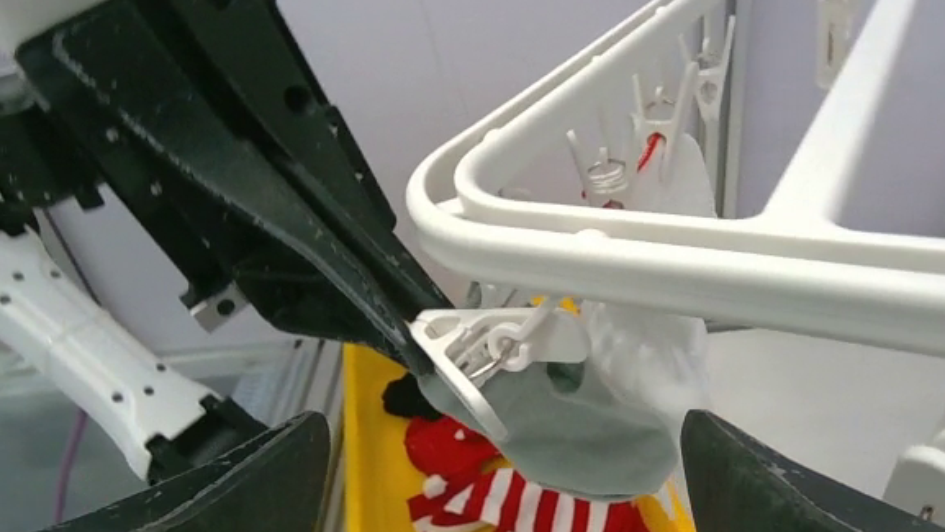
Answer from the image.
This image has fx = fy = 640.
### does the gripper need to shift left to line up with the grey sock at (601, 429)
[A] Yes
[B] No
B

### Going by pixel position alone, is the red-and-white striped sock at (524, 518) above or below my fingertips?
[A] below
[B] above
A

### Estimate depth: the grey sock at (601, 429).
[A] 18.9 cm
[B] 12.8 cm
A

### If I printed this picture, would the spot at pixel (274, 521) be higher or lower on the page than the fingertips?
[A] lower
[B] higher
A

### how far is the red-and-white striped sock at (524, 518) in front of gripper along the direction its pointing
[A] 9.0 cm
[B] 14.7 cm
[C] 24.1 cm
B

